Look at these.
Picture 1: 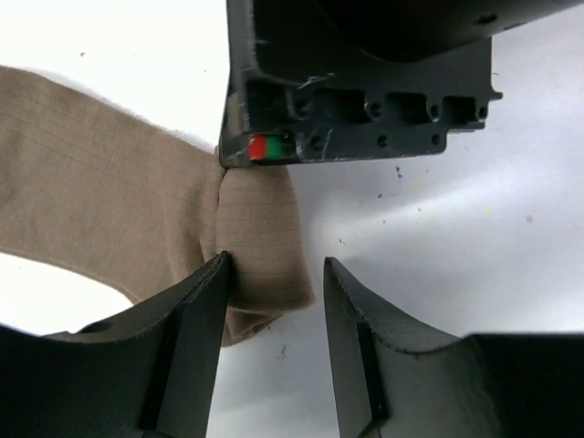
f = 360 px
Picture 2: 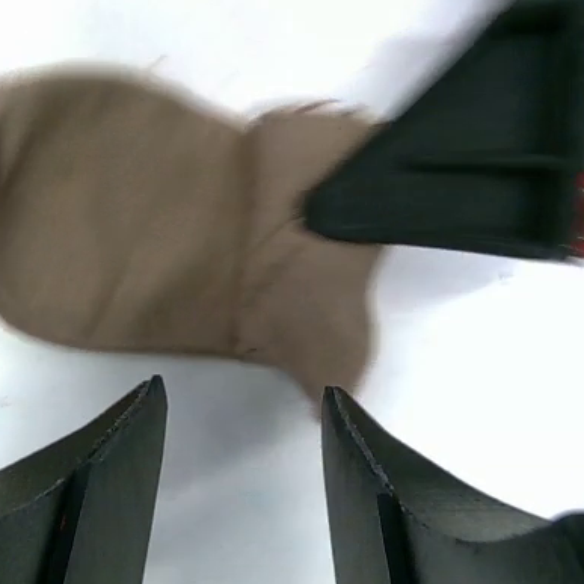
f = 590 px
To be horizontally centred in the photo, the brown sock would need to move right.
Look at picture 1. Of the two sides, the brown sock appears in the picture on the left.
